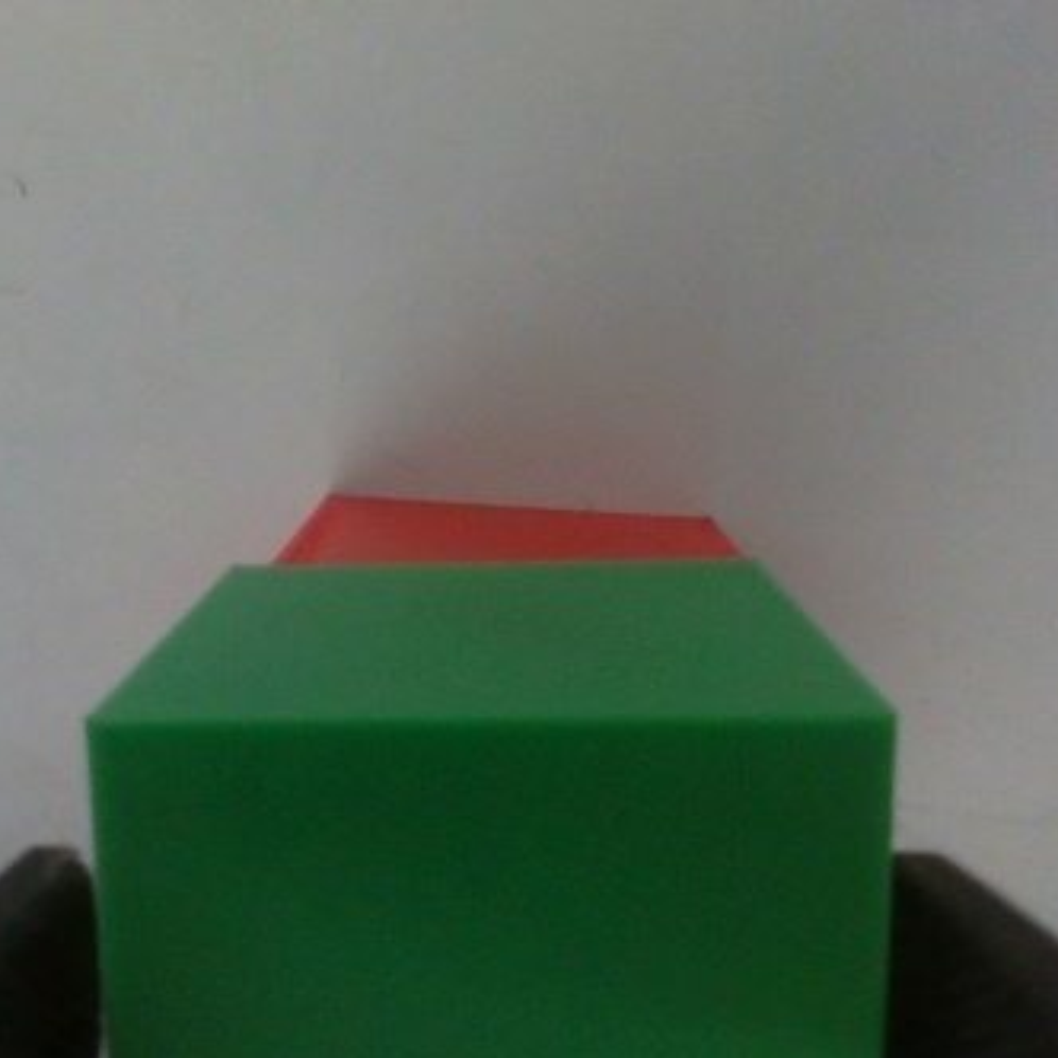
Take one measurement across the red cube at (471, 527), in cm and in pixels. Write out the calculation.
Actual span: about 5.2 cm
Opposite edges: (297, 530), (714, 525)
Span in pixels = sqrt((714 - 297)^2 + (530 - 525)^2) = 417 px
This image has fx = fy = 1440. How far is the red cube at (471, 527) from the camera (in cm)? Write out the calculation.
Depth = focal length * actual span / span in pixels = 1440 * 5.2 / 417 = 18.0 cm
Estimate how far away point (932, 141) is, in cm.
17.0
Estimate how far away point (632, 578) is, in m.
0.139
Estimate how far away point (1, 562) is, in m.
0.190
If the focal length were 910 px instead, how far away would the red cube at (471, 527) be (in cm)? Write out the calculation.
Depth = focal length * actual span / span in pixels = 910 * 5.2 / 417 = 11.3 cm
